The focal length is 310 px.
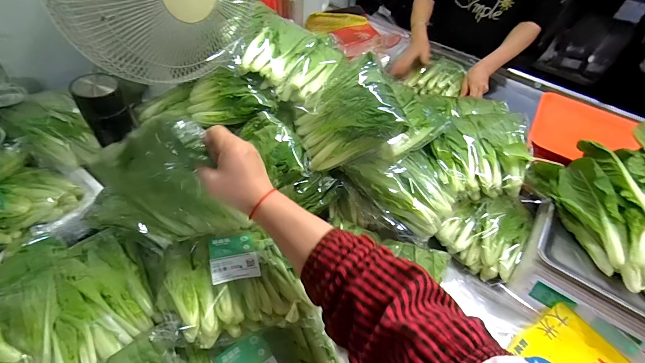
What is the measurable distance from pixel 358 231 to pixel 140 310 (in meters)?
0.33

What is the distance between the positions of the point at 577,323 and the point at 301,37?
0.66 metres

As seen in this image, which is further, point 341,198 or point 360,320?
point 341,198

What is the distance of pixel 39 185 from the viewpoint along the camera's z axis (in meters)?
0.50

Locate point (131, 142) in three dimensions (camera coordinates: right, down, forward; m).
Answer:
(-0.244, -0.049, 0.400)

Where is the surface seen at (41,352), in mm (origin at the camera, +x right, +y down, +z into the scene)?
(-317, 192, 352)

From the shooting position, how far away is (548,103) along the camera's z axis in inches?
30.26

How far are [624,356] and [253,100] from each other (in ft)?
2.22

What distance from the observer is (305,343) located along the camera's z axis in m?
0.41

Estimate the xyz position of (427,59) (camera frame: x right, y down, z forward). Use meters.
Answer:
(0.303, -0.352, 0.903)

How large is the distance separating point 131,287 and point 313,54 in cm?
47.8

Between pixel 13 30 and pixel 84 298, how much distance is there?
553 mm

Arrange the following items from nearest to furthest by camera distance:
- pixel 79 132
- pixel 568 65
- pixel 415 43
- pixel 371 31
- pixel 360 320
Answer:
pixel 360 320, pixel 79 132, pixel 415 43, pixel 371 31, pixel 568 65

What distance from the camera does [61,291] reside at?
1.275 ft

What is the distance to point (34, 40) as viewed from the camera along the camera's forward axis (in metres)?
0.62

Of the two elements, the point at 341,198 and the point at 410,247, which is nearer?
the point at 410,247

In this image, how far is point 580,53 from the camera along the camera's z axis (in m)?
2.01

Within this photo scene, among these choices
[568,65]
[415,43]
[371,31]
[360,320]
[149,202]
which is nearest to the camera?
[360,320]

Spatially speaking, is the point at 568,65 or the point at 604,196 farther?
the point at 568,65

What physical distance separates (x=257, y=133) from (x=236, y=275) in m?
0.24

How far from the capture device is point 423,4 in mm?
978

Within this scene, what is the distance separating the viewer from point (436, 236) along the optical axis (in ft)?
1.87

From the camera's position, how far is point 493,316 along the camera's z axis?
0.50 metres
